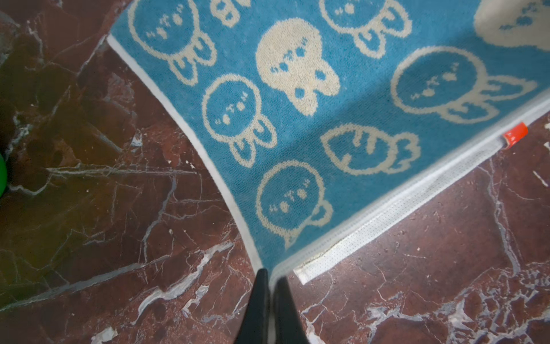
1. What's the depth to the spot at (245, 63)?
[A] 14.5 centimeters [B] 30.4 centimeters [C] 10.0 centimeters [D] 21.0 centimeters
A
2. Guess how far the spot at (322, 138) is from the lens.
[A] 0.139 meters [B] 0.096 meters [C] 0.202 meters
A
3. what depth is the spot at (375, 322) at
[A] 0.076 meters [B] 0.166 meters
B
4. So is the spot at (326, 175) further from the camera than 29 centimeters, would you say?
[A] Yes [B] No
B
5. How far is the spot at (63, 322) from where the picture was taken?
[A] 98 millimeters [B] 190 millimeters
B
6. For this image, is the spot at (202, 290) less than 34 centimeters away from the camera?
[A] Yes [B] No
A
